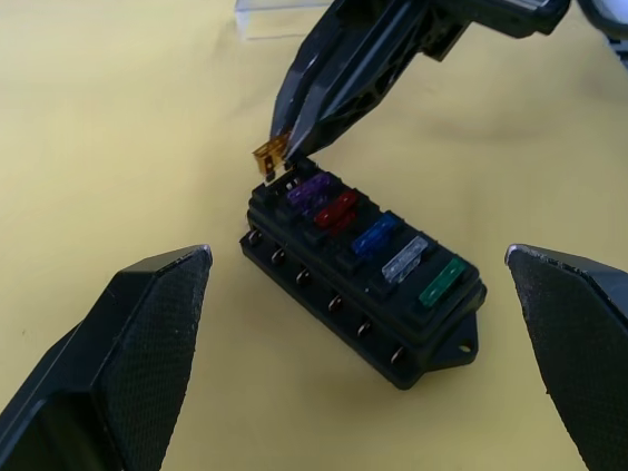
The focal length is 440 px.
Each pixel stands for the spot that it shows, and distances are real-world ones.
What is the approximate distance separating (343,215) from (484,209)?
7.3 centimetres

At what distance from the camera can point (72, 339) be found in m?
0.064

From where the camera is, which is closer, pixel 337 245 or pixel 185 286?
pixel 185 286

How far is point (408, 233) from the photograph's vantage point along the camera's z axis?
163 millimetres

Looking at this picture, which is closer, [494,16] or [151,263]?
[151,263]

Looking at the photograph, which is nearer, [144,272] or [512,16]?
[144,272]

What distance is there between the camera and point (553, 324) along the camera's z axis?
8.4 cm

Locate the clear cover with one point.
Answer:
(278, 7)

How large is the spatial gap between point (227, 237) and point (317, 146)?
0.225ft

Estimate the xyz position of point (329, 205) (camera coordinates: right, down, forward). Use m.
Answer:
(0.006, -0.012, 0.171)

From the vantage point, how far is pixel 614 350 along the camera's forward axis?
6.6 centimetres

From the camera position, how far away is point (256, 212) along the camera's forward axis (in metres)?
0.183

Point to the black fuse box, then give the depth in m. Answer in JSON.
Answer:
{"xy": [362, 280], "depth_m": 0.155}

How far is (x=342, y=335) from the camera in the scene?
0.164 m

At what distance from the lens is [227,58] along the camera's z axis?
0.307m

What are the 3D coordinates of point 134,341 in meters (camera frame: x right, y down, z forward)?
(-0.026, 0.016, 0.066)

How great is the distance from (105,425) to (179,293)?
2.9 centimetres

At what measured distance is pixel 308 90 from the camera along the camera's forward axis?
0.529 feet
